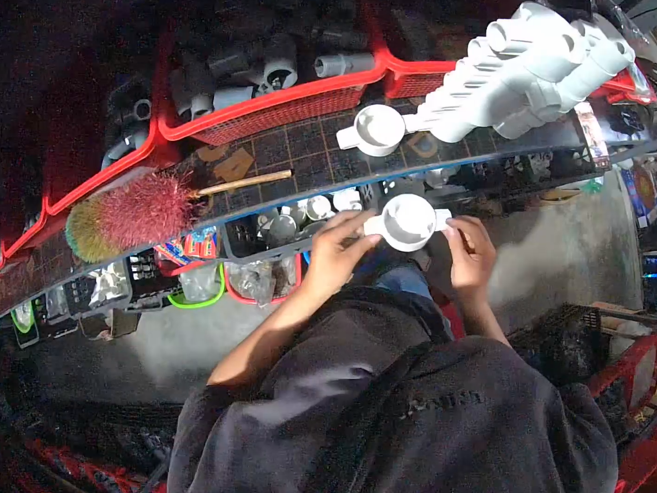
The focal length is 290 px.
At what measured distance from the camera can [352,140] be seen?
1.161ft

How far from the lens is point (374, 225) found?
1.124ft

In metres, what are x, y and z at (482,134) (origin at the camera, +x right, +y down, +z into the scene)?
(0.229, -0.173, 0.366)

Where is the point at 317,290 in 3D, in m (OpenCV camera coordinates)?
(-0.013, 0.051, 0.336)

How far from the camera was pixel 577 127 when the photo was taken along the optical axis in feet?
1.141

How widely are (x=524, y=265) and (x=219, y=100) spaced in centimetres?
148.0

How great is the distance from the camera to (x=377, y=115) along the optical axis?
36.1 centimetres

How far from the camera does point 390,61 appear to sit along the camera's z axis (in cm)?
25.5

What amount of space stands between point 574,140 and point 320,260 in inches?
19.76

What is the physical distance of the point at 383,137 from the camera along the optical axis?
1.177 feet

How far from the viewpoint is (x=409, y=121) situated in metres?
0.348

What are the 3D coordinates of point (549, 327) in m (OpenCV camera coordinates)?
(0.992, 0.380, 0.978)

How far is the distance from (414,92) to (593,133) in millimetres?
390

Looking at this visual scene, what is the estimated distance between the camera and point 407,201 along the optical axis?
0.346 meters

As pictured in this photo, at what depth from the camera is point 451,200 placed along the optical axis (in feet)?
2.451
